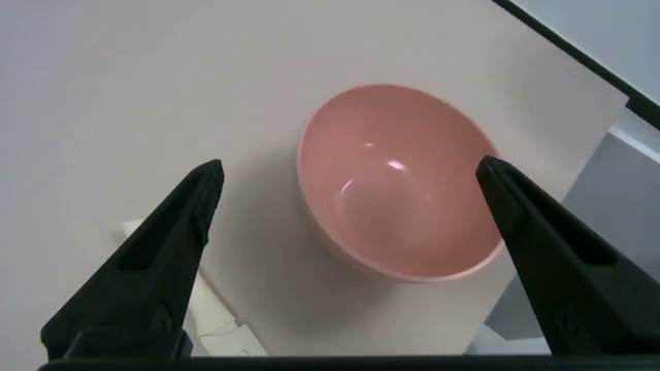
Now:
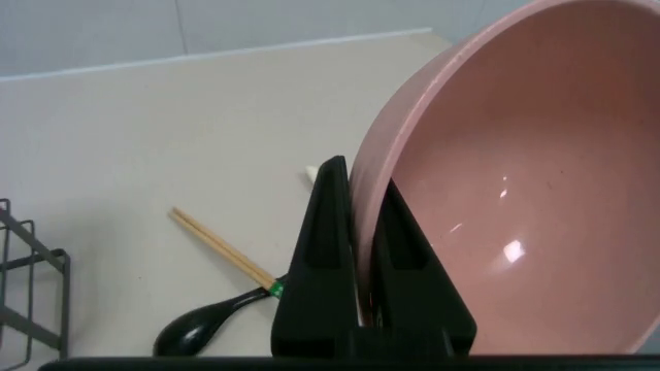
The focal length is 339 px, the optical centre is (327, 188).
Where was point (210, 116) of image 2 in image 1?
out of view
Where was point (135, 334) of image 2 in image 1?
out of view
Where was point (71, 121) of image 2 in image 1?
out of view
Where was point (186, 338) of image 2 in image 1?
out of view
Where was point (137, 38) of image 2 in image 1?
out of view
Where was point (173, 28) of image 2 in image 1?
out of view
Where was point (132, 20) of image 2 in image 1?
out of view
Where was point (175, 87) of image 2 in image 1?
out of view
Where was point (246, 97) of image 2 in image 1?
out of view
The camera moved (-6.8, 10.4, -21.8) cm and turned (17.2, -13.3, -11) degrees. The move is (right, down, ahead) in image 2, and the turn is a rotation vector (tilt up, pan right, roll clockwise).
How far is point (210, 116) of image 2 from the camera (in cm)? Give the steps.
Match in image 1: out of view, so can't triangulate
Depth by eye ≈ 55.4 cm
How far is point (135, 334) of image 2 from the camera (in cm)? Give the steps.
Match in image 1: out of view, so can't triangulate
Depth by eye ≈ 31.1 cm
